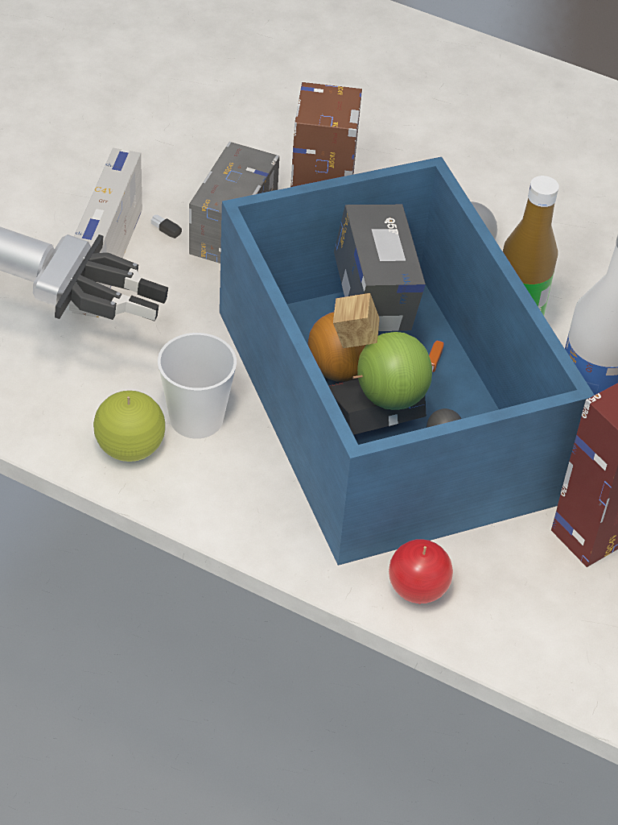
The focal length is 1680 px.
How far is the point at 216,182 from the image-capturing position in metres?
1.968

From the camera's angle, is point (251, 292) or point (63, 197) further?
point (63, 197)

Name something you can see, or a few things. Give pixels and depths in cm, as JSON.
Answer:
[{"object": "box", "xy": [381, 262], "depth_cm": 178.9}, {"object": "plug", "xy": [436, 354], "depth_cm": 189.4}]

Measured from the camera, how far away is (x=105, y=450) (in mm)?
1758

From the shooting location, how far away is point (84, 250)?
1789 mm

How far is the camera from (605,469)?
1623 millimetres

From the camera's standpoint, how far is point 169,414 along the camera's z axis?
1.807 meters

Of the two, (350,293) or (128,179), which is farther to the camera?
(128,179)

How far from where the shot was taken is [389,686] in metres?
2.343

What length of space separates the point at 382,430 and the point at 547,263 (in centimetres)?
25.4

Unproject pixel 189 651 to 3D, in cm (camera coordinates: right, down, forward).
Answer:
(-16.8, 33.6, 236.3)

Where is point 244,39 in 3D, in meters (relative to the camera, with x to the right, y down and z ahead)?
(-0.088, -0.508, 2.290)

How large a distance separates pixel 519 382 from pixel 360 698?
2.309 feet

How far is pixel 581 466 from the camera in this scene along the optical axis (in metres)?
1.657

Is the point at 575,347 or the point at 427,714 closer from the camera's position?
the point at 575,347

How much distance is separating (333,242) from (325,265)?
0.034 meters

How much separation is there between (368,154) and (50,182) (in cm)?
40.5

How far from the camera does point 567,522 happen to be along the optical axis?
172.1cm
